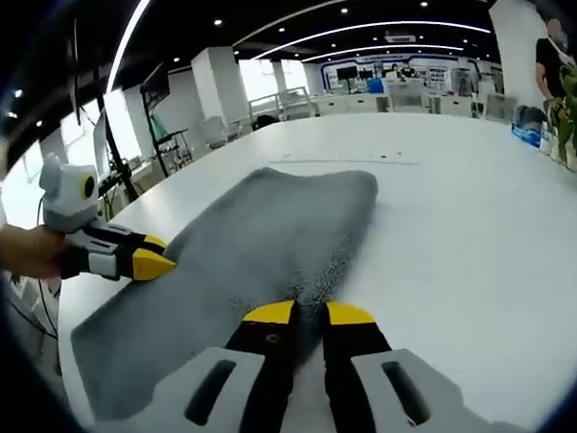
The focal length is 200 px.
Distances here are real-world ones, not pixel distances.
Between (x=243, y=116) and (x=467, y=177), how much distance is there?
476.0 cm

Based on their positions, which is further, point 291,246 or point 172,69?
point 172,69

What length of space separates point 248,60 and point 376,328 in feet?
21.010

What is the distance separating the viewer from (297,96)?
2.550 meters

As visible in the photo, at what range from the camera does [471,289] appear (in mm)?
91

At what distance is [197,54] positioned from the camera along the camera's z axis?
10.658 ft

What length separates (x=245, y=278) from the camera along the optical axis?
5.61 inches

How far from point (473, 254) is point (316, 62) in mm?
7737

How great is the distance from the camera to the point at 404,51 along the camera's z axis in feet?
13.222

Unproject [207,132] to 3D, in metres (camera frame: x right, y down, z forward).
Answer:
(-1.443, -1.462, 3.163)

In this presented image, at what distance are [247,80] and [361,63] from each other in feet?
12.187

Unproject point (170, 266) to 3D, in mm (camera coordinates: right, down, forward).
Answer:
(-118, 49, 173)

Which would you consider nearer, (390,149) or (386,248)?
(386,248)

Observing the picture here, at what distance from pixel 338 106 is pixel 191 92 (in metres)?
3.877

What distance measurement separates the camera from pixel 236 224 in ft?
0.656

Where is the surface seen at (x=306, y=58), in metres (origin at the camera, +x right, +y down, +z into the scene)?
(0.489, -5.384, 5.393)

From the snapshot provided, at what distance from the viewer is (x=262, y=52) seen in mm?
4452

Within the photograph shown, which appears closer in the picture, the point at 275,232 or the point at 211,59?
the point at 275,232

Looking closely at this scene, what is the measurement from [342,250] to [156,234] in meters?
0.290

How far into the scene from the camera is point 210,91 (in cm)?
362.0

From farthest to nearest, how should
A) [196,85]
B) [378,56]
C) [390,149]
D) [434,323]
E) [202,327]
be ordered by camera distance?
[378,56] → [196,85] → [390,149] → [202,327] → [434,323]

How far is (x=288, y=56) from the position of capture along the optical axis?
204.07 inches

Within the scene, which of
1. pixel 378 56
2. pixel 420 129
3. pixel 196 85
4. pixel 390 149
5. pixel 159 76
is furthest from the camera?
pixel 378 56
